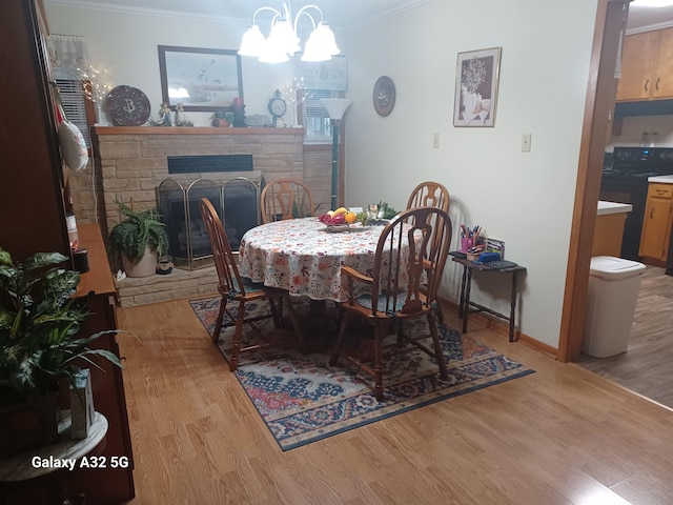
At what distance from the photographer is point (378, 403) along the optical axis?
91.8 inches

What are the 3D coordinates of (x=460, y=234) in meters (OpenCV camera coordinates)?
(0.90, -0.13, 3.47)

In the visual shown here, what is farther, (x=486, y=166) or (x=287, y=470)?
(x=486, y=166)

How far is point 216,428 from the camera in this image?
216cm

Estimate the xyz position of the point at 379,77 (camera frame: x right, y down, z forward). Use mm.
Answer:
(381, -1565, 4277)

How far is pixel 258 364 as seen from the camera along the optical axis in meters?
2.74

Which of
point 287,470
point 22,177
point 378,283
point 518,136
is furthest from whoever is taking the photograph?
point 518,136

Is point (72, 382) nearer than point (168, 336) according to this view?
Yes

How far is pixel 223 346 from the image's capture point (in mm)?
2975

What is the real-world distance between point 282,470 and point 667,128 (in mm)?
5060

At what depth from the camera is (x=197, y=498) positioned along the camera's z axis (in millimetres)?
1751

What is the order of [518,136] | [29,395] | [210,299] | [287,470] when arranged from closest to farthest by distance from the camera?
[29,395]
[287,470]
[518,136]
[210,299]

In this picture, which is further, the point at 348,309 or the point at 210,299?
the point at 210,299

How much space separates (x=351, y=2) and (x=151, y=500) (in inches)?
141

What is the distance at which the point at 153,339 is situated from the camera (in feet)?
10.2

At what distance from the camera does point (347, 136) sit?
16.1 feet

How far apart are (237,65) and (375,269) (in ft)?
9.70

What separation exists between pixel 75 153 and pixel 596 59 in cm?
243

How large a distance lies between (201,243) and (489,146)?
257cm

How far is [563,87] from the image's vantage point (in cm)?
264

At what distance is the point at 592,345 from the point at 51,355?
109 inches

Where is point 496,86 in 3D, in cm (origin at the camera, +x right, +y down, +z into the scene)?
(102, -106, 306)

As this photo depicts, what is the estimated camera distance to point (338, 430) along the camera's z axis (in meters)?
2.13
